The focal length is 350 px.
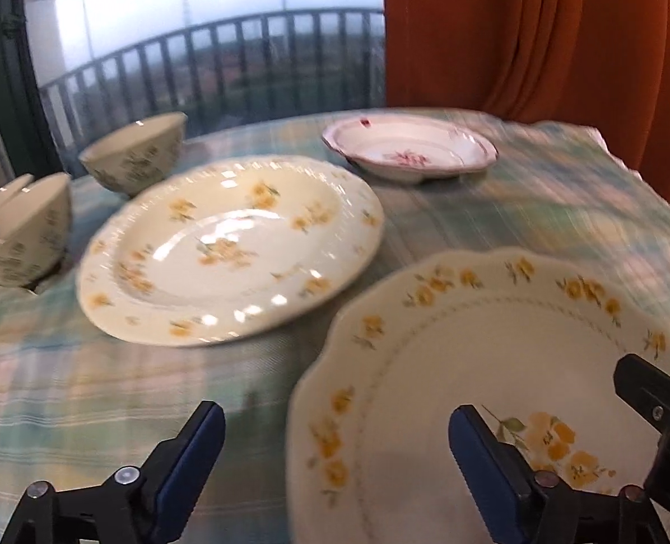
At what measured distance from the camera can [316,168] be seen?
261 millimetres

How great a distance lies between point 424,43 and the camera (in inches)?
16.44

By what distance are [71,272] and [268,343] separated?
0.677 ft

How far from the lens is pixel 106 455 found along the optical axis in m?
0.122

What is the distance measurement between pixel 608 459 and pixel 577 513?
96 mm

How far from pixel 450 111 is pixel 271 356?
0.462 metres

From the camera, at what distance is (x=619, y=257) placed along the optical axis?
224mm

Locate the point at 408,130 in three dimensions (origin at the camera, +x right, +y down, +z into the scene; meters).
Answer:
(0.085, -0.169, 0.378)

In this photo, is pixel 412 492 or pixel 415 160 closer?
pixel 412 492

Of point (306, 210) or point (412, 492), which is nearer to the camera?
point (412, 492)

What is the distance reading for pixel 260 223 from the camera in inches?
9.83

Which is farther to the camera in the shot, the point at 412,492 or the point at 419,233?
the point at 419,233

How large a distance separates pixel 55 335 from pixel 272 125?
363 millimetres

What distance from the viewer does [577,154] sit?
41.8 centimetres

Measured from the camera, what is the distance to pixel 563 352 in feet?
0.484

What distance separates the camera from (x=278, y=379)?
157 mm

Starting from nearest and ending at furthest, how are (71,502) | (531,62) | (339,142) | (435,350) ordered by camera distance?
(71,502)
(435,350)
(339,142)
(531,62)

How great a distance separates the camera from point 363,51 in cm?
54.7

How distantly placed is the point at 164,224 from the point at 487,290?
228 millimetres

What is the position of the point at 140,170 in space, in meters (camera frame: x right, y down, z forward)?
(-0.186, -0.103, 0.285)

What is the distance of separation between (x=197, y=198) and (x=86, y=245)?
12.5 cm

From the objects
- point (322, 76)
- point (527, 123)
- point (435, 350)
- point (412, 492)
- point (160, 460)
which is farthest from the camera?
point (322, 76)

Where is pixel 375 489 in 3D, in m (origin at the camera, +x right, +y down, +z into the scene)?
(0.015, 0.077, 0.105)
